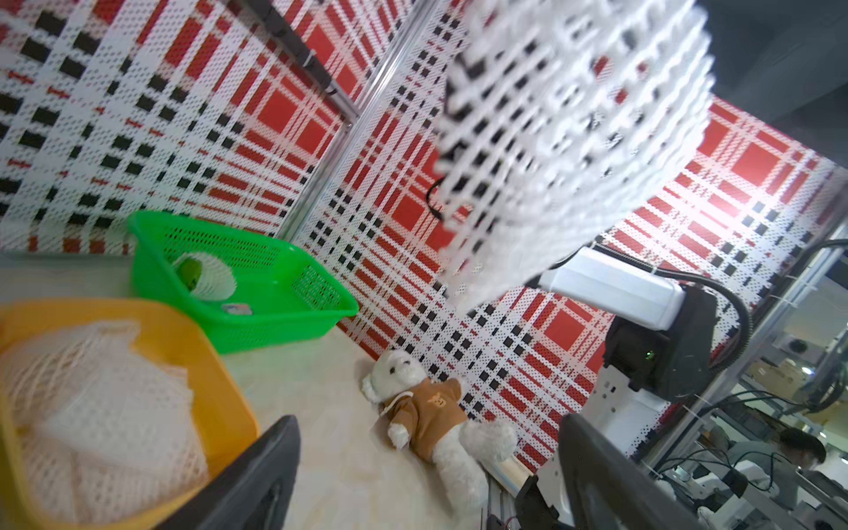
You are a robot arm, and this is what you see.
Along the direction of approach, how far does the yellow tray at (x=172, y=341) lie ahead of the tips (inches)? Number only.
9.2
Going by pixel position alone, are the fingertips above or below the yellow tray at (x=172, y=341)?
below
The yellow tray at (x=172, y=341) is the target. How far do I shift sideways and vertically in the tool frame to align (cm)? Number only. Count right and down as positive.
(-32.5, 16.6)
